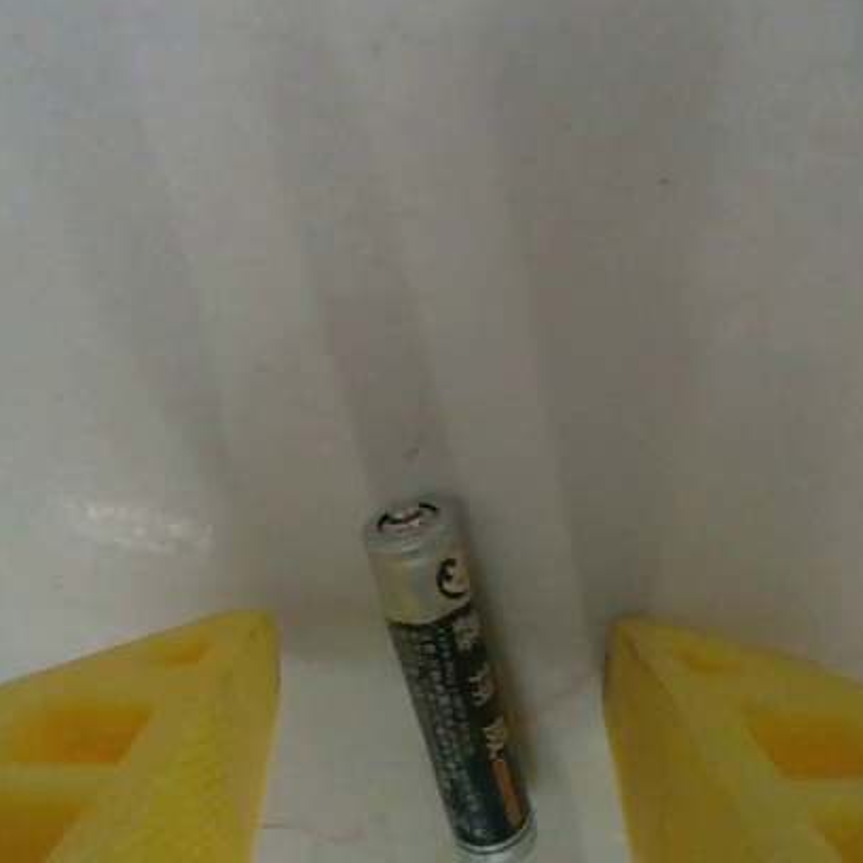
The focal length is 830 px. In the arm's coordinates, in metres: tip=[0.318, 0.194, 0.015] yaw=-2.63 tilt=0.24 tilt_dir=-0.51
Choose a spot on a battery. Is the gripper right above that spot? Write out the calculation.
Battery: at (447, 692)
Spot straight below the gripper: (443, 652)
Gap right in the picture ≈ 0.001 m
Gap up in the picture ≈ 0.000 m
Picture right, in the arm's axes = (cos(yaw), sin(yaw)) = (cos(-2.63), sin(-2.63)) = (-0.872, -0.490)
Picture up, in the arm's axes = (-sin(yaw), cos(yaw)) = (0.490, -0.872)
Move = gap right × picture right + gap up × picture up = 0.001 × (-0.872, -0.490) + 0.000 × (0.490, -0.872) = (-0.001, 0.000) m
New position = tip + move = (0.318, 0.194) + (-0.001, 0.000) = (0.317, 0.194) m
Length of the move = √((-0.001)² + 0.000²) = 0.001 m
Lined up (within 0.02 m)? 0.001 < 0.02, so yes
